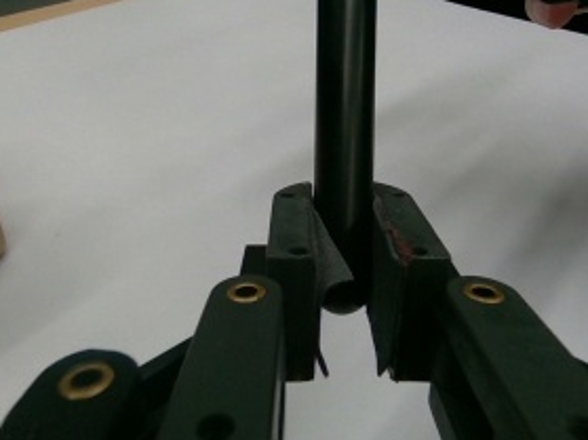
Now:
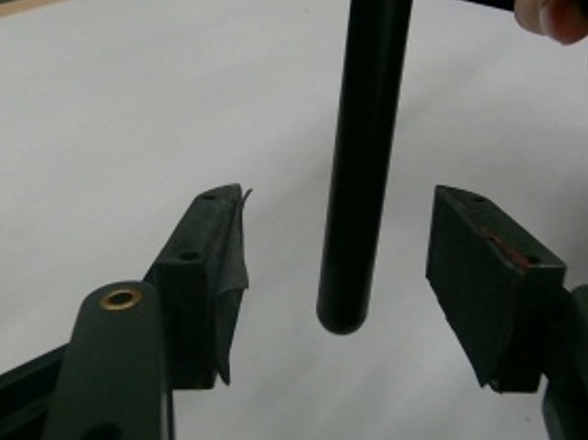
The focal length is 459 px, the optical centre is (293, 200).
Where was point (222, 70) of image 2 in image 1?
[266, 72]
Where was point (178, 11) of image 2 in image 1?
[219, 16]
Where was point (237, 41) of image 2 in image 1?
[278, 45]
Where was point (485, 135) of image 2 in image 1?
[521, 138]
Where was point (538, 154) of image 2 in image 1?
[573, 157]
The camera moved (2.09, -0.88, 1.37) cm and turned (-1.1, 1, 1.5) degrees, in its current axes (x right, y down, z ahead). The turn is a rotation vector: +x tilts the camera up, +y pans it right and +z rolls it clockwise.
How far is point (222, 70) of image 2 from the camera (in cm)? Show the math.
Match in image 1: (266, 72)
Lens distortion: small
Without the rotation = (266, 72) rotated by (1.1, -1, -1.5) degrees = (254, 63)
Parallax in x = 254 − 222 = 32 px
Pixels from centre = 254 − 293 = -39 px
Depth = (focal length × move right − pixels from centre × move ahead) ÷ parallax = (459 × 2.09 − (-39) × 1.37) ÷ 32 = (959.31 − (-53.43)) ÷ 32 = 1012.74 ÷ 32 = 31.6 cm
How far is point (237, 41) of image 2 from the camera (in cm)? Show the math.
Match in image 1: (278, 45)
Lens distortion: small
Without the rotation = (278, 45) rotated by (1.1, -1, -1.5) degrees = (266, 36)
Parallax in x = 266 − 237 = 29 px
Pixels from centre = 266 − 293 = -27 px
Depth = (focal length × move right − pixels from centre × move ahead) ÷ parallax = (459 × 2.09 − (-27) × 1.37) ÷ 29 = (959.31 − (-36.99)) ÷ 29 = 996.3 ÷ 29 = 34.4 cm
